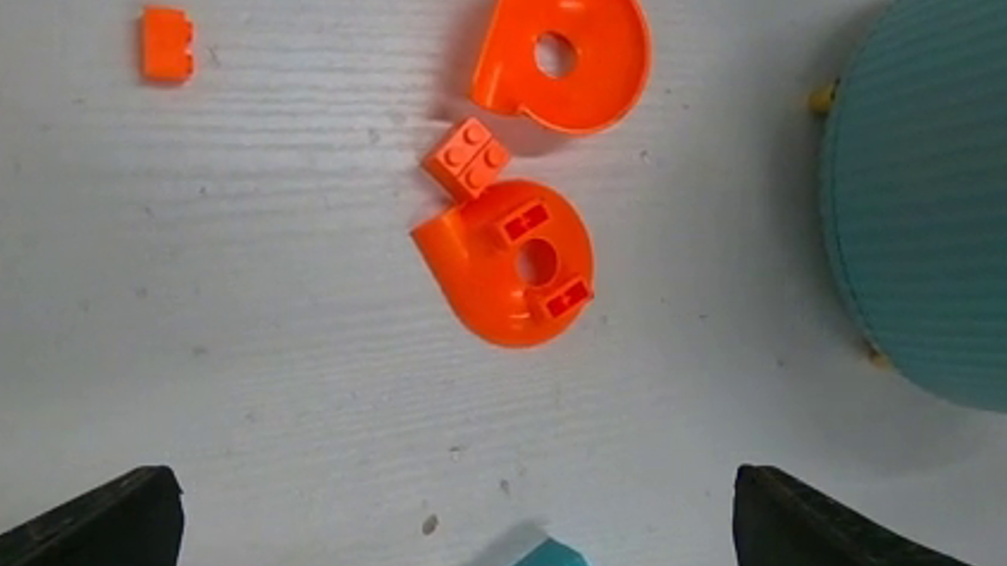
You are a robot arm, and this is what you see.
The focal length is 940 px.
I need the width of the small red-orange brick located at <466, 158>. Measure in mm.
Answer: Something like 18 millimetres.
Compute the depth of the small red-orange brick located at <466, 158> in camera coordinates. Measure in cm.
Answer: Around 24.8 centimetres.
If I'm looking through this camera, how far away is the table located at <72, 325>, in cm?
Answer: It's about 22.5 centimetres away.
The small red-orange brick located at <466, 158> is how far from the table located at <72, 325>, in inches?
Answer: 4.2 inches
